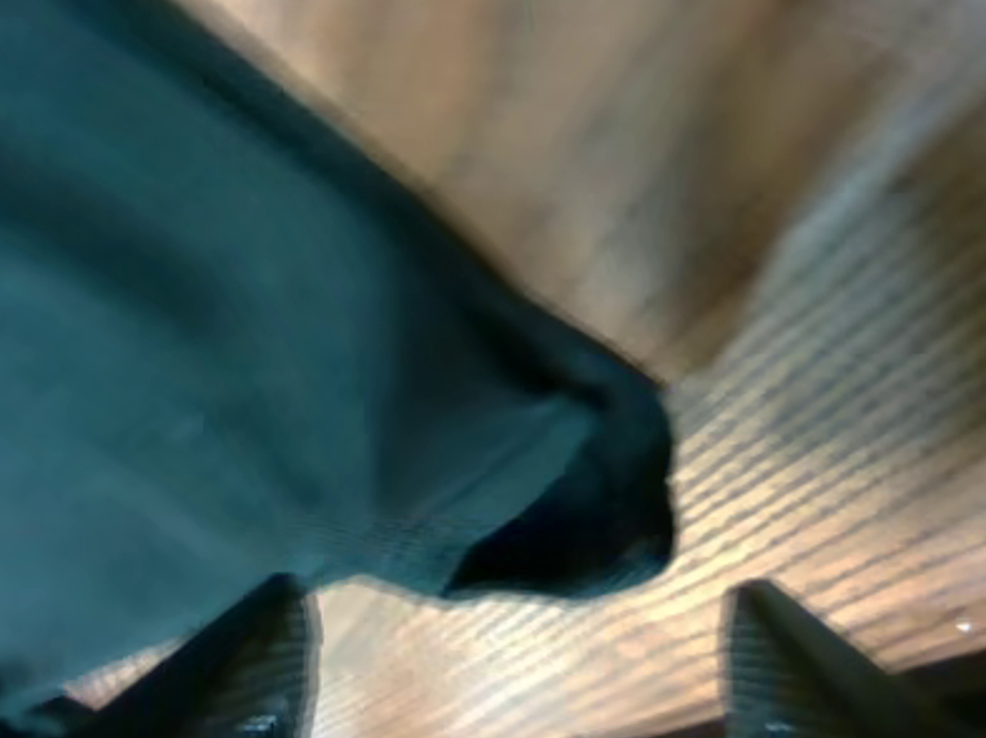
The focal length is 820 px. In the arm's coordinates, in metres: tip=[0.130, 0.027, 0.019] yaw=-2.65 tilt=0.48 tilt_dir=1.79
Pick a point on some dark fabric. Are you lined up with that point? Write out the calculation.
Dark fabric: at (136, 372)
Where the gripper would land: (543, 436)
Gap right in the picture ≈ -0.061 m
Gap up in the picture ≈ -0.002 m
Picture right, in the arm's axes = (cos(yaw), sin(yaw)) = (cos(-2.65), sin(-2.65)) = (-0.882, -0.472)
Picture up, in the arm's axes = (-sin(yaw), cos(yaw)) = (0.472, -0.882)
Move = gap right × picture right + gap up × picture up = -0.061 × (-0.882, -0.472) + (-0.002) × (0.472, -0.882) = (0.053, 0.031) m
Goal = tip + move = (0.130, 0.027) + (0.053, 0.031) = (0.183, 0.058) m
Length of the move = √(0.053² + 0.031²) = 0.061 m
Lined up (within 0.02 m)? 0.061 ≥ 0.02, so no
